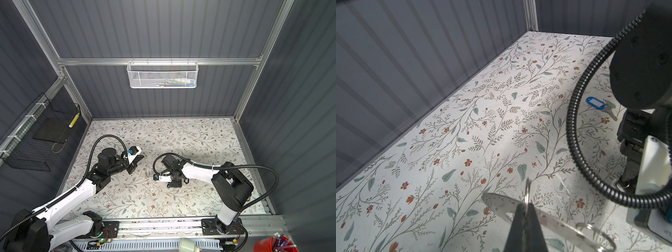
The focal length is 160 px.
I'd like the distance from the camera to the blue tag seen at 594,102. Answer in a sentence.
The depth is 35.2cm.

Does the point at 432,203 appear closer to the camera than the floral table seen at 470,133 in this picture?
yes

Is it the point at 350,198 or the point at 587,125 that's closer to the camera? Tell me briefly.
The point at 587,125.

